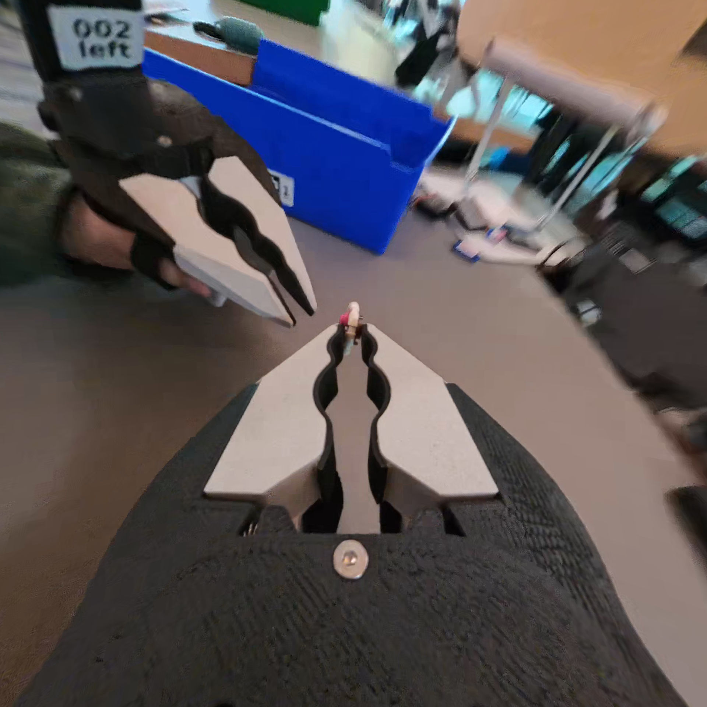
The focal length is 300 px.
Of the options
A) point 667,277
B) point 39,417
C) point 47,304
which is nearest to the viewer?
point 39,417

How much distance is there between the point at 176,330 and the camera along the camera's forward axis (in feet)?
0.708

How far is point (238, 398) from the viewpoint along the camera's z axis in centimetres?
9.0

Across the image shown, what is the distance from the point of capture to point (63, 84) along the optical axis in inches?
5.66

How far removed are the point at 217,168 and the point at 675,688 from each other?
37.7 centimetres

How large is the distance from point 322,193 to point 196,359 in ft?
0.682

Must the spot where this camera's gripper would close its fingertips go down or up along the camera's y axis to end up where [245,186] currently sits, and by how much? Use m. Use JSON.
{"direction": "up", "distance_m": 0.080}

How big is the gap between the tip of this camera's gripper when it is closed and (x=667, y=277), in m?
0.454

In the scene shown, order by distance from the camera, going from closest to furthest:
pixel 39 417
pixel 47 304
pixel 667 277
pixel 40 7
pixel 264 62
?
pixel 40 7, pixel 39 417, pixel 47 304, pixel 667 277, pixel 264 62

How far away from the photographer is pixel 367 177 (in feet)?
0.897

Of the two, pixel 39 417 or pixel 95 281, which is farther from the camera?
pixel 95 281

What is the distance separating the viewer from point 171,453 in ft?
0.550

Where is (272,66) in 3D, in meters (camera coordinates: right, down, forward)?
(-0.110, -0.392, 0.404)

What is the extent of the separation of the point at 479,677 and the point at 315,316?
236 millimetres

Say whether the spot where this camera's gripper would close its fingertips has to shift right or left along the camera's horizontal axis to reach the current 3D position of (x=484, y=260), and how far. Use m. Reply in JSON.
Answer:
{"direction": "right", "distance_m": 0.171}

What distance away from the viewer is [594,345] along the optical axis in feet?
1.094

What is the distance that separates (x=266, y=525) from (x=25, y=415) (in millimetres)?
191

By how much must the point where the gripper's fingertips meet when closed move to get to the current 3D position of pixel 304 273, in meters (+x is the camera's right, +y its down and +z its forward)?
(-0.027, -0.030, 0.010)

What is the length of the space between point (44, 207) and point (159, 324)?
8.9cm

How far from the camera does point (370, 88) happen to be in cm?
38.8

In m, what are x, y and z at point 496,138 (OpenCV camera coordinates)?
(0.269, -0.405, 0.558)

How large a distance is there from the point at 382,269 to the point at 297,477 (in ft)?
0.933

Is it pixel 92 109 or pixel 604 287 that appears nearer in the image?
pixel 92 109

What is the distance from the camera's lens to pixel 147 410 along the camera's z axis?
0.179 m

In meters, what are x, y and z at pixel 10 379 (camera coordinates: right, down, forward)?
(-0.197, 0.015, 0.170)

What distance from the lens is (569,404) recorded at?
0.269 meters
